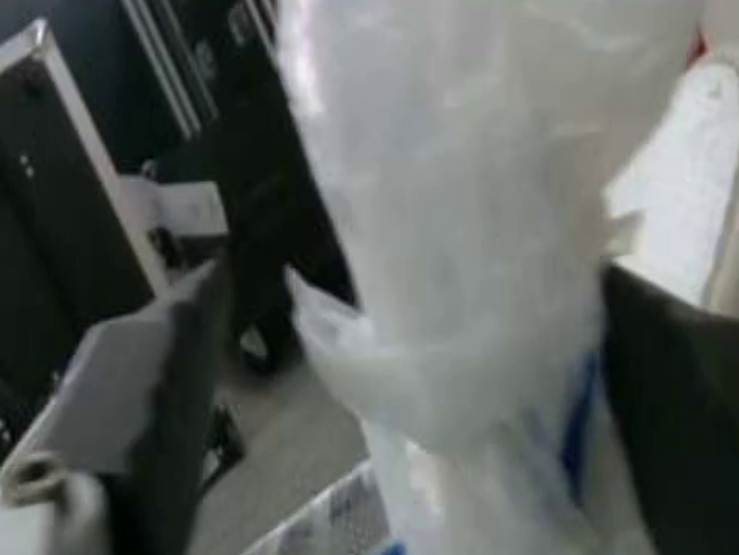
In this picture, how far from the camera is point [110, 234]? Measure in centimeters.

141.2

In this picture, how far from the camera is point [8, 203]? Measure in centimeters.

131.0

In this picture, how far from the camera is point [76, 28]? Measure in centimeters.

316.7

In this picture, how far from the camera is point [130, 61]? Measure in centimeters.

328.5

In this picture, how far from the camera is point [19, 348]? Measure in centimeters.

130.0

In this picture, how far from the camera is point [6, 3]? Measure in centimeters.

300.9

